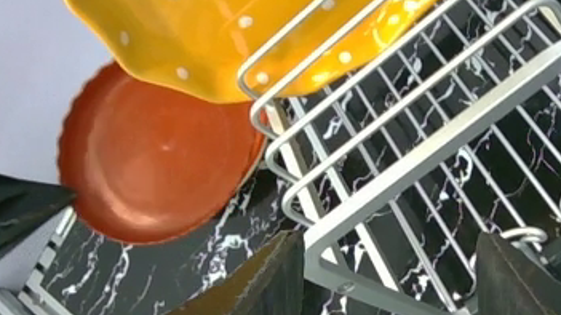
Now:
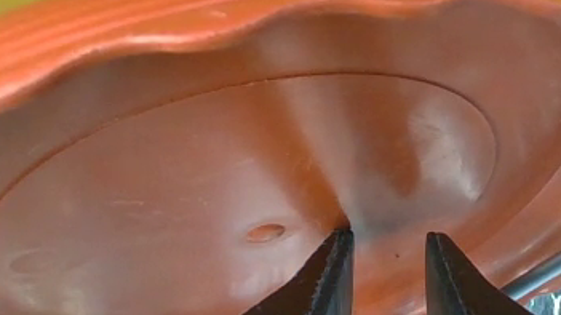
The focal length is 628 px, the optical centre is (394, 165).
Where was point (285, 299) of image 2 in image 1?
on the gripper
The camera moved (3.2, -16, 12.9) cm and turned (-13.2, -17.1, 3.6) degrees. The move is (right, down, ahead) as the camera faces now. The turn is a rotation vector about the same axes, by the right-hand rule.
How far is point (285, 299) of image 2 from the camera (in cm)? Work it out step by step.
In image 1: it moves with the camera, so can't triangulate
Depth by eye ~ 10.0 cm
